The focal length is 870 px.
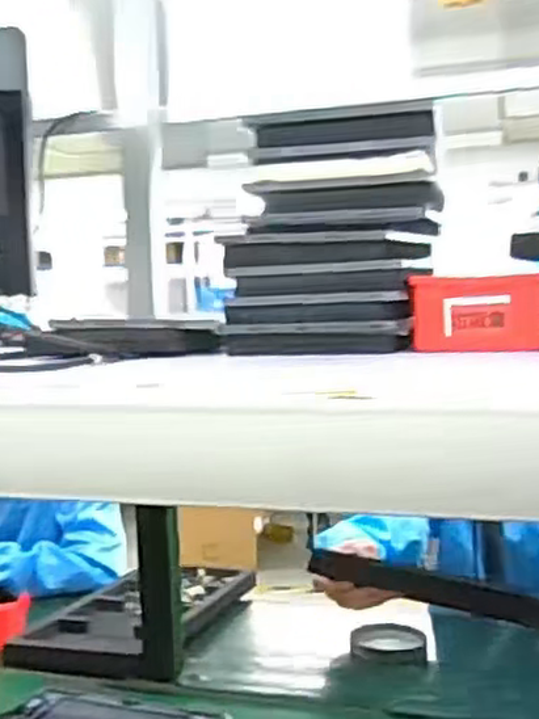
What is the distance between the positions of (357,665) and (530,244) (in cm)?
79.5

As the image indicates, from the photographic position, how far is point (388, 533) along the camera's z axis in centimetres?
129.6

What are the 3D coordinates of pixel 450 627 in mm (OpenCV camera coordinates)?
(293, 435, 1400)

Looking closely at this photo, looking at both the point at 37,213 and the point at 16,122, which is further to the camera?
the point at 37,213

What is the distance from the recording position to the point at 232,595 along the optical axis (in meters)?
1.419

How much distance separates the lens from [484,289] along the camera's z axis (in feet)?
2.433

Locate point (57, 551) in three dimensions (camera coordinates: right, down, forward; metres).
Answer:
(-0.377, 0.341, 1.512)

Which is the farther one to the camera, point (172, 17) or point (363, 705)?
point (363, 705)

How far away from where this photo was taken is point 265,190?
779mm

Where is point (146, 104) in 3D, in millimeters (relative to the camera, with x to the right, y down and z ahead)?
(-152, -313, 1079)

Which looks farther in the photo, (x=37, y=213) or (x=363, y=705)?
(x=363, y=705)

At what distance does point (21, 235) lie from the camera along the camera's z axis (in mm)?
1012

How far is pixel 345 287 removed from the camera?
0.776 m

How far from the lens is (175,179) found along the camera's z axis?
42.10 inches

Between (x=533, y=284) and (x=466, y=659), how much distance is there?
0.846 metres

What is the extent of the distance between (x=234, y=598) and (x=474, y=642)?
39.2 centimetres

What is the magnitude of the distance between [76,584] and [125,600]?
0.181 m

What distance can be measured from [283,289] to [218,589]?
75.7cm

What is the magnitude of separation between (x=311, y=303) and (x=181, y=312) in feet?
1.106

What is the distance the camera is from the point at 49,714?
39.28 inches

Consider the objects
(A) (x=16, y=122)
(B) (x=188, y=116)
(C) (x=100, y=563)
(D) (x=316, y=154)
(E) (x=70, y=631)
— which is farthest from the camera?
(C) (x=100, y=563)

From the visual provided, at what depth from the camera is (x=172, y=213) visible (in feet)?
3.459

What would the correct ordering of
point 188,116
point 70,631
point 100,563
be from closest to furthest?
point 188,116 < point 70,631 < point 100,563
